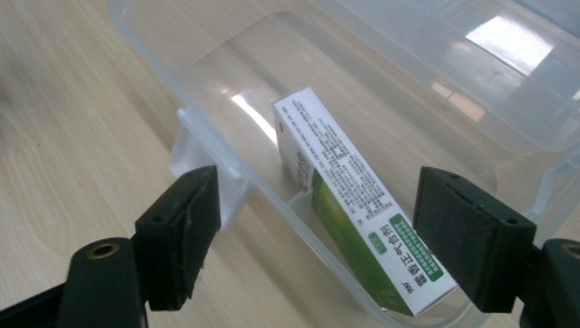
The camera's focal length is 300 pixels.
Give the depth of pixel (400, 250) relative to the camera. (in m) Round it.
It's about 0.15 meters away.
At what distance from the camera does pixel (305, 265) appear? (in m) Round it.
Estimated at 0.24 meters.
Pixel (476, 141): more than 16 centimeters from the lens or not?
yes
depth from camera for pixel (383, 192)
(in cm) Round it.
Estimated at 17 centimeters.
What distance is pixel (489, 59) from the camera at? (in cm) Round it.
Its depth is about 32 centimeters.
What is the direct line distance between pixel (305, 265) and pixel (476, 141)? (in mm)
It comes to 202 millimeters.
